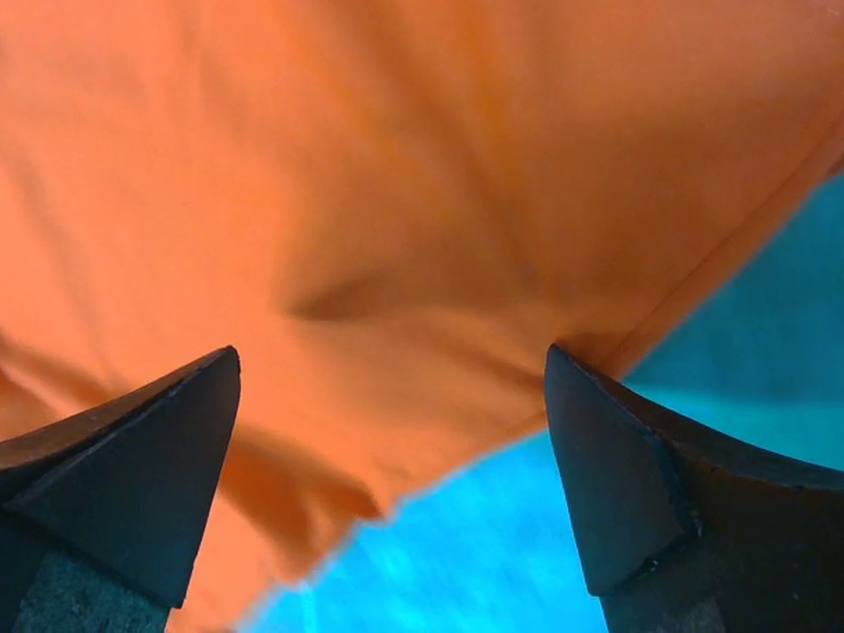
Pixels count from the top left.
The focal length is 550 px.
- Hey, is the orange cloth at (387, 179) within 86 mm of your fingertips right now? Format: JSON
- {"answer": true}
